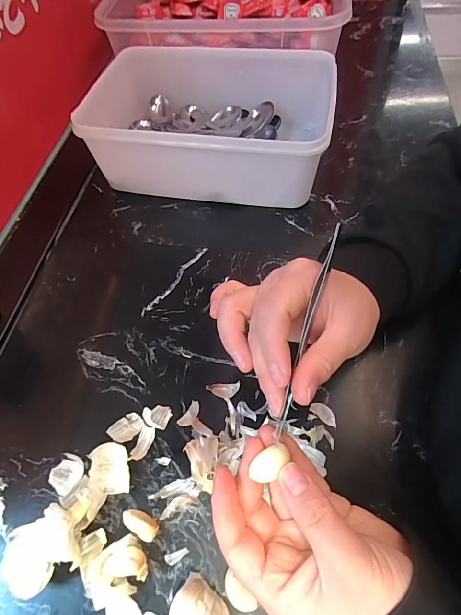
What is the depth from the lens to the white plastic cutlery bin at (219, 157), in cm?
46.8
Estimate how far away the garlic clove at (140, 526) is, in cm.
26.8
